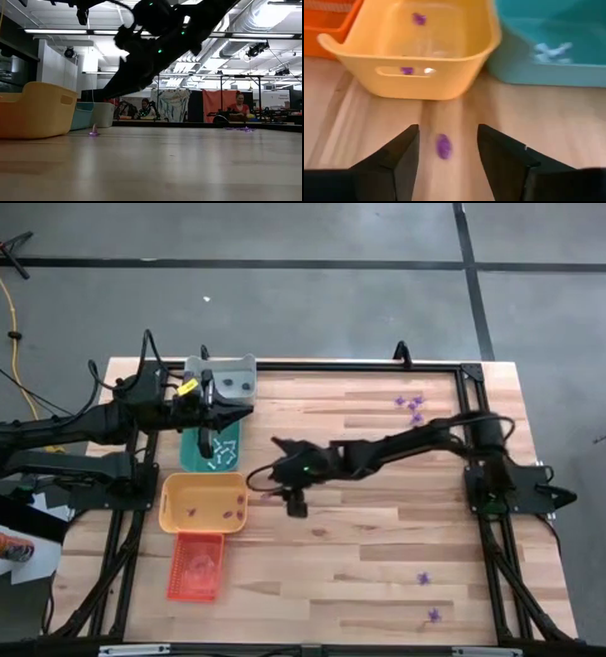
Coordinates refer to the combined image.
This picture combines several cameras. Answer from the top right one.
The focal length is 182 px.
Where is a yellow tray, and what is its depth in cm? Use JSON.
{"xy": [419, 53], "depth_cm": 23.6}
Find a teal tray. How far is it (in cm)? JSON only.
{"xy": [554, 50], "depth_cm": 23.4}
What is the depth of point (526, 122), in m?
0.190
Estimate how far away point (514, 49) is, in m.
0.159
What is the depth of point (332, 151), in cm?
17.4
